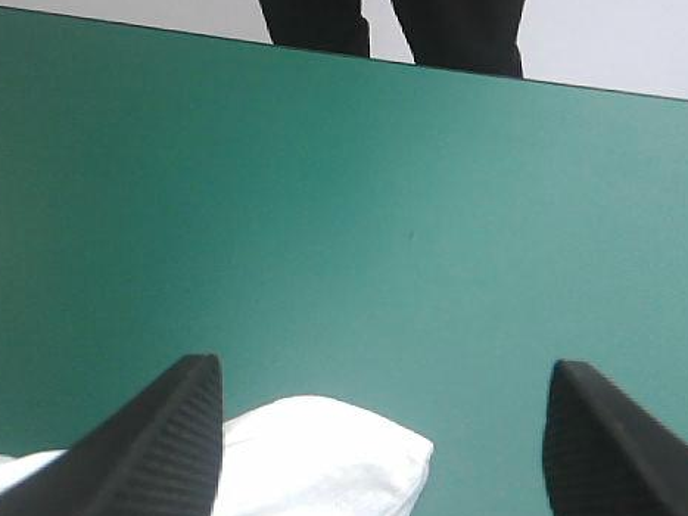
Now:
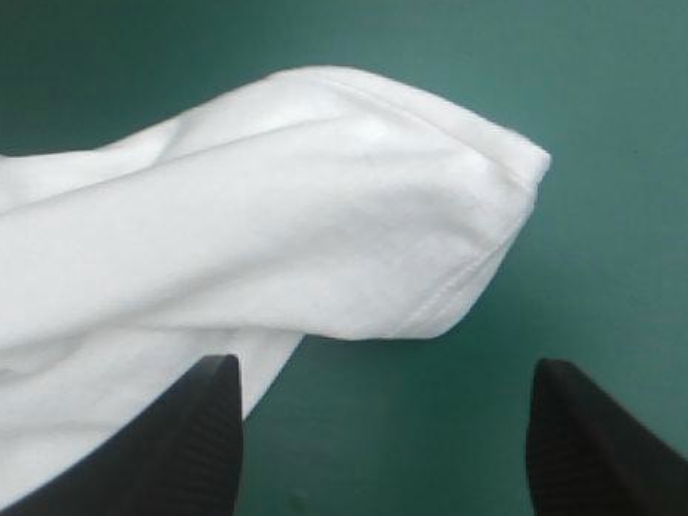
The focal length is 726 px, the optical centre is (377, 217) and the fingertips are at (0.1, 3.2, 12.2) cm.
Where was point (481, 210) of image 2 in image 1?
[397, 475]
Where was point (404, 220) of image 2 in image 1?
[354, 482]
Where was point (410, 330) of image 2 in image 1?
out of view
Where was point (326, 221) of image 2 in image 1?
[309, 482]
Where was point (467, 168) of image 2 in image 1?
[387, 451]
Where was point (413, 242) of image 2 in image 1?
[358, 496]
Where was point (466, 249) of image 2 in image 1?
[389, 499]
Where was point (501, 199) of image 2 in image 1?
[408, 469]
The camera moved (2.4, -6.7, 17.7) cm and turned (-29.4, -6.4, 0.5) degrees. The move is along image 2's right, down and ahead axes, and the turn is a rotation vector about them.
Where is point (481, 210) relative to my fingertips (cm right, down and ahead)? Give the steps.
Match in image 1: (397, 475)
Lens distortion: small
Corrected for the turn = (397, 475) rotated by (29.4, 6.4, -0.5) degrees = (478, 91)
Disparity in y = 91 - 210 = -119 px
Pixels from centre = 91 - 217 = -126 px
Depth = (focal length * move down - pixels from centre * move ahead) / disparity = (726 * (-6.7) - (-126) * 17.7) / (-119) = (-4864.2 - (-2230.2)) / (-119) = -2634 / (-119) = 22.1 cm
Right of the camera = (x - centre x) * depth / focal length = (481 - 377) * 22.1 / 726 = 3.2 cm
Down from the camera = (y - centre y) * depth / focal length = (210 - 217) * 22.1 / 726 = -0.2 cm
From the fingertips = (right, down, depth) - fingertips = (3.2, -0.2, 22.1) - (0.1, 3.2, 12.2) = (3.1, -3.4, 9.9) cm
Would the fingertips close on that exact spot? no
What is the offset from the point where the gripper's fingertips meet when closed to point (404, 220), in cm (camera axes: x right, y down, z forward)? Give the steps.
Match in image 1: (354, 482)
Lens distortion: small
Corrected for the turn = (354, 482) rotated by (29.4, 6.4, -0.5) degrees = (437, 97)
Disparity in y = 97 - 220 = -123 px
Pixels from centre = 97 - 217 = -120 px
Depth = (focal length * move down - pixels from centre * move ahead) / disparity = (726 * (-6.7) - (-120) * 17.7) / (-123) = (-4864.2 - (-2124)) / (-123) = -2740.2 / (-123) = 22.3 cm
Right of the camera = (x - centre x) * depth / focal length = (404 - 377) * 22.3 / 726 = 0.8 cm
Down from the camera = (y - centre y) * depth / focal length = (220 - 217) * 22.3 / 726 = 0.1 cm
From the fingertips = (right, down, depth) - fingertips = (0.8, 0.1, 22.3) - (0.1, 3.2, 12.2) = (0.7, -3.1, 10.1) cm
Would the fingertips close on that exact spot? no
